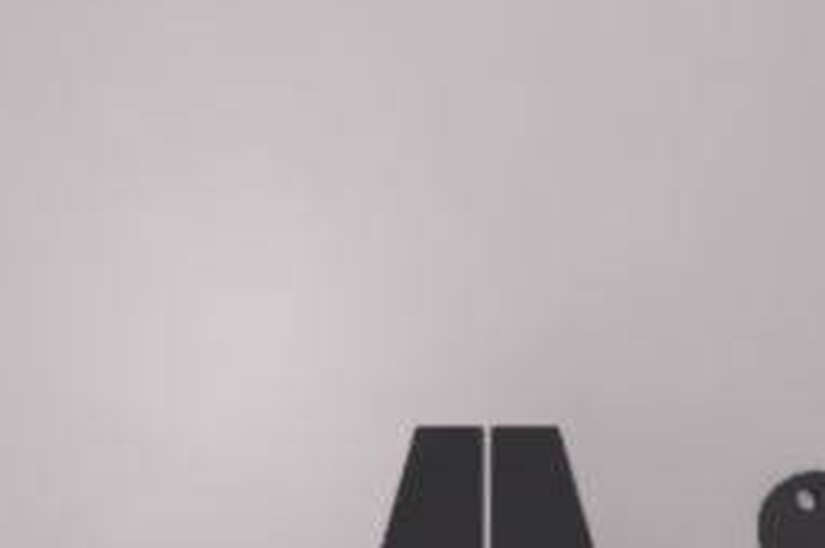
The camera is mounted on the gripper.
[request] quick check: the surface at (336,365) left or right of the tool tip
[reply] Left.
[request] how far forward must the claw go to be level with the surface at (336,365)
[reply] 6.0 cm.
